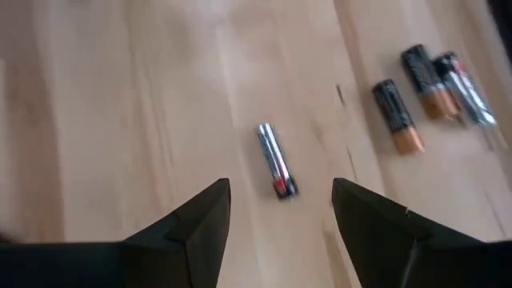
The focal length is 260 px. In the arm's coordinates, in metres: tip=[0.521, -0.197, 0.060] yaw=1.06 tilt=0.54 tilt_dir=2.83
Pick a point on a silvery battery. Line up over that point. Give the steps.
Silvery battery: pixel (278, 160)
Going straight down, the gripper lands at: (287, 188)
Error right in the image ≈ -0.006 m
Error up in the image ≈ 0.017 m
Image right, in the arm's axes = (cos(yaw), sin(yaw)) = (cos(1.06), sin(1.06)) = (0.489, 0.872)
Image up, in the arm's axes = (-sin(yaw), cos(yaw)) = (-0.872, 0.489)
Move = error right × image right + error up × image up = -0.006 × (0.489, 0.872) + 0.017 × (-0.872, 0.489) = (-0.018, 0.003) m
Goal = tip + move = (0.521, -0.197) + (-0.018, 0.003) = (0.503, -0.194) m
Distance to move = √((-0.018)² + 0.003²) = 0.018 m
Lined up already (within 0.02 m)? 0.018 < 0.02, so yes
